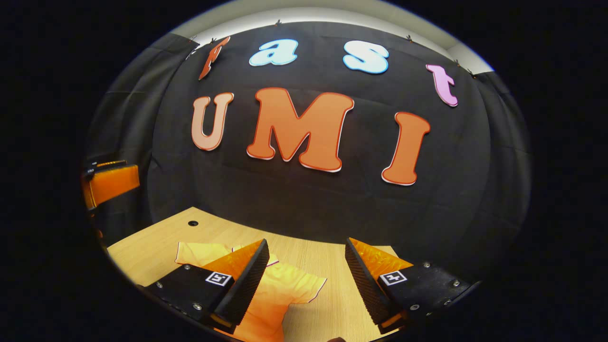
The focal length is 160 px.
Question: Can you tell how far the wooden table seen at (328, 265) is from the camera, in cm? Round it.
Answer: 46

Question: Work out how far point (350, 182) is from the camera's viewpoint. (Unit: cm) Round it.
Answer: 53

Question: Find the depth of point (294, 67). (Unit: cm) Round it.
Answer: 46

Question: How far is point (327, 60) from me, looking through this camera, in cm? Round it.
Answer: 44

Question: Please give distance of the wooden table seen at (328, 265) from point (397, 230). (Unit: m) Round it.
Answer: 0.36

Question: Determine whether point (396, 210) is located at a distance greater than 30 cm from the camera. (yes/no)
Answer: yes

